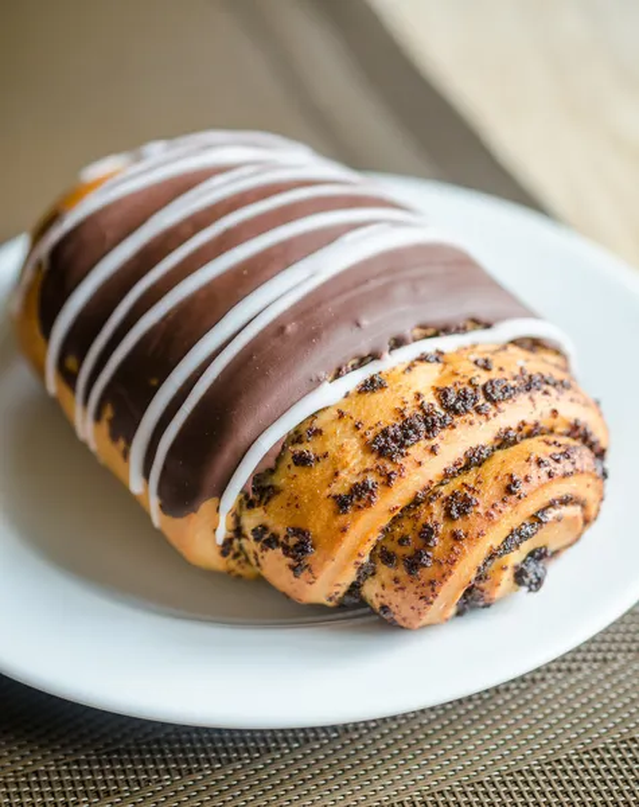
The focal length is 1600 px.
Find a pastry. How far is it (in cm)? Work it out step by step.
Location: (310, 378)
Opposite edges: (47, 217), (576, 540)
Size in the image = sqrt((576 - 47)^2 + (540 - 217)^2) = 620 px
Physical size ≈ 11.5 cm
Distance from the camera = focal length * physical size / size in the image = 1600 * 11.5 / 620 = 29.7 cm
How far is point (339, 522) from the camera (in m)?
0.281
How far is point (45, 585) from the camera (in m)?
0.304
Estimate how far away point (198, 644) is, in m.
0.293
